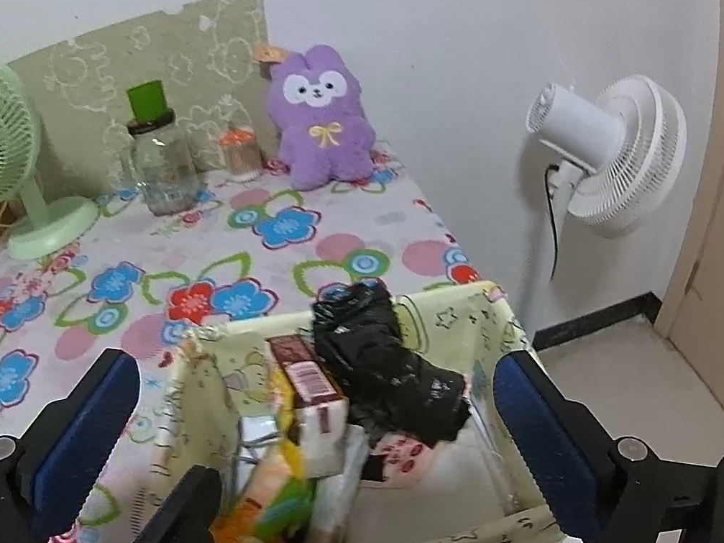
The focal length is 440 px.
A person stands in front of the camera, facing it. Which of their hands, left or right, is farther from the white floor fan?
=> Right.
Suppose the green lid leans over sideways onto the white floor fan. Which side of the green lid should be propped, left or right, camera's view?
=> Right.
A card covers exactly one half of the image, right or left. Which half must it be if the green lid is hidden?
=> Left.
